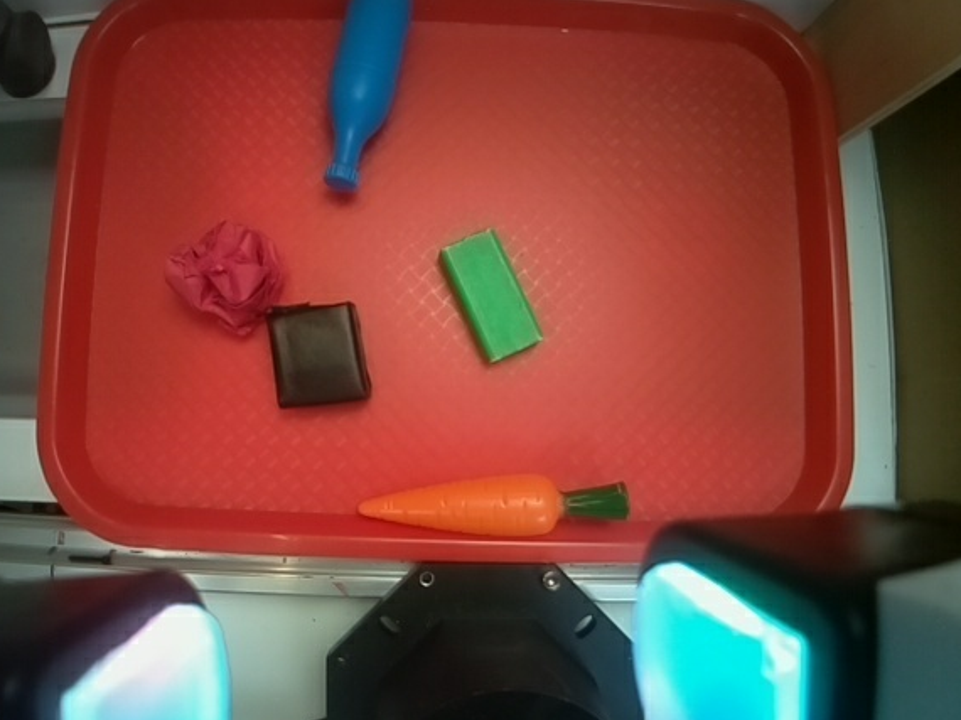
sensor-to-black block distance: 0.253 metres
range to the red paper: 0.236 metres
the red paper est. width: 0.044 metres
